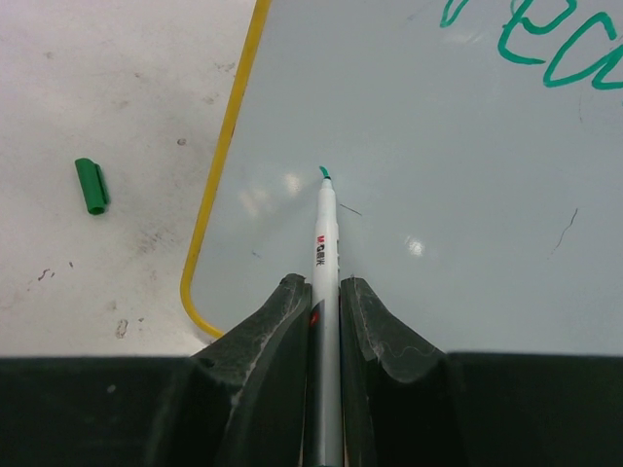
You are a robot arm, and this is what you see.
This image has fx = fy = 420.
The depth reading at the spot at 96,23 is 0.367 m.
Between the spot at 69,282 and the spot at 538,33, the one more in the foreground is the spot at 538,33.
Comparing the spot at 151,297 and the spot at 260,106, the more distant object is the spot at 151,297.
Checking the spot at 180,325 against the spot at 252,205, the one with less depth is the spot at 252,205.
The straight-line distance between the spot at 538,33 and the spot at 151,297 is 0.247 m.
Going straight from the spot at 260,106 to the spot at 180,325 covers 0.147 m.
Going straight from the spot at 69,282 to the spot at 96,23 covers 0.235 m.
